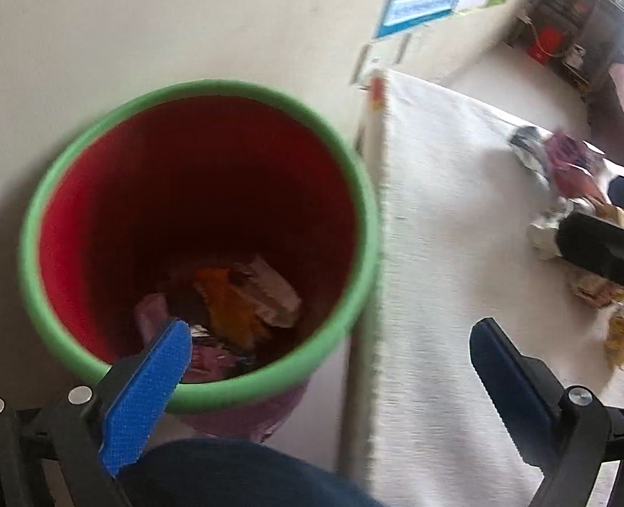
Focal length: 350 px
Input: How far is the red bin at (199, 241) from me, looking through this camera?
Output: 39 cm
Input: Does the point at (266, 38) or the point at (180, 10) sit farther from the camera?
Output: The point at (266, 38)
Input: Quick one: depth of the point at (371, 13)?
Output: 45 cm
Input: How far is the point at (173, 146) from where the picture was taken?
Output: 28 cm
